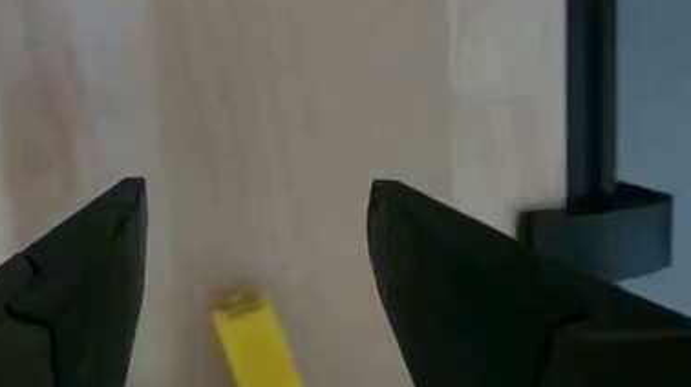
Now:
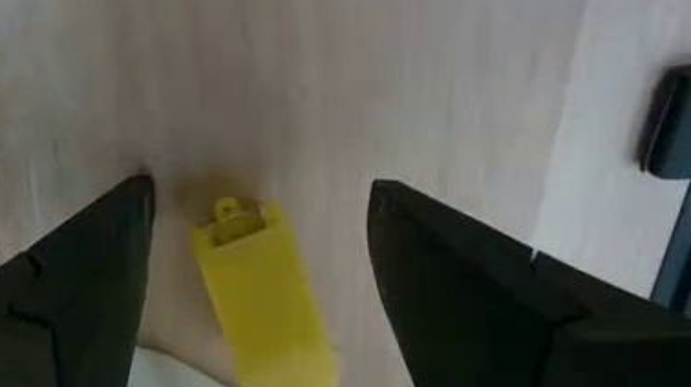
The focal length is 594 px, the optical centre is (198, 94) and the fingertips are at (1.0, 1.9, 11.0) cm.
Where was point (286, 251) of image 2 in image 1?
[275, 324]
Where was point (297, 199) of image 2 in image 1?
[281, 293]
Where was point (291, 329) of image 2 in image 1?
[280, 378]
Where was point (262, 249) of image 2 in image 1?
[259, 322]
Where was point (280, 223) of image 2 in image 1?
[270, 306]
